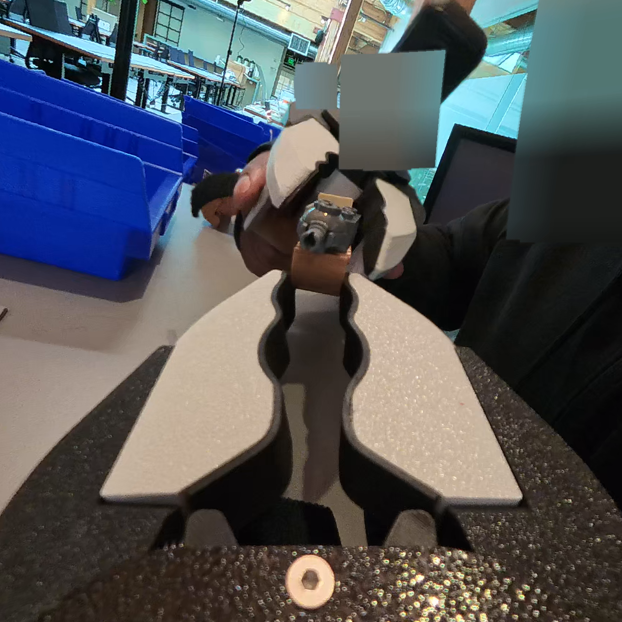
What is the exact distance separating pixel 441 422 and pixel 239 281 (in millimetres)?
337

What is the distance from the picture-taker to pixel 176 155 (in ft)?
1.478

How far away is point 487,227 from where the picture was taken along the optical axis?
1.299 ft

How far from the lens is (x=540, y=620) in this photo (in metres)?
0.045

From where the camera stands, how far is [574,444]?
231 millimetres

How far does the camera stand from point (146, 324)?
0.282 metres

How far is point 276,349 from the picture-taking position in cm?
10.0

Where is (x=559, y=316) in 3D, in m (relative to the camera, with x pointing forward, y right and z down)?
(0.275, 0.175, 0.004)

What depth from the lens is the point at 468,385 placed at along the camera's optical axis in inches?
3.25

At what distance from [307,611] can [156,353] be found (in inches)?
2.47

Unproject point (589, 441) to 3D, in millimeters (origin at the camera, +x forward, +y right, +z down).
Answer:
(226, 161, 76)

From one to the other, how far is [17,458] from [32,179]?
18.5 cm

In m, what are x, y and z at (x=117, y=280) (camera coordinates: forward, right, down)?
(0.317, -0.153, -0.023)

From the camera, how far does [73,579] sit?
0.052m

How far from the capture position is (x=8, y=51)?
2.421 metres
